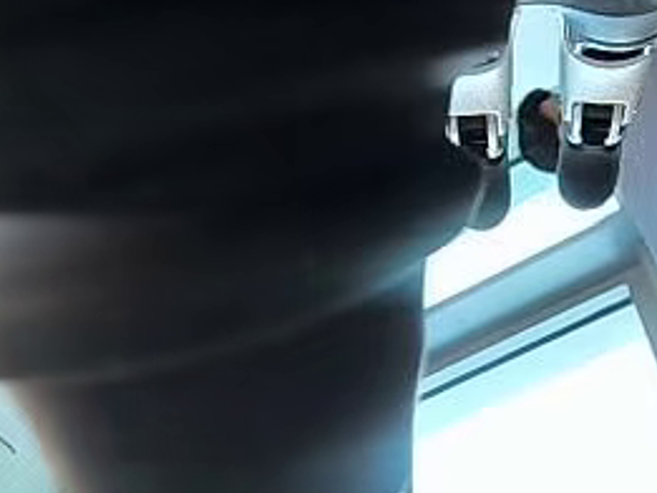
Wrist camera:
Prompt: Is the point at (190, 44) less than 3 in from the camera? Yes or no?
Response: yes

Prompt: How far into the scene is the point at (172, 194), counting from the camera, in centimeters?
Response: 5.5 cm.

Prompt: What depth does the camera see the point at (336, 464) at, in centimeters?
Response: It's 6.3 cm away.

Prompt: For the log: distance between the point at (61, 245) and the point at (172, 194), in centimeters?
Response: I'd say 0.9 cm.

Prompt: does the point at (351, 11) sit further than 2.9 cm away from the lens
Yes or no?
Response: yes

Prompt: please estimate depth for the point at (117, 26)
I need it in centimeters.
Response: 5.1 cm, roughly.

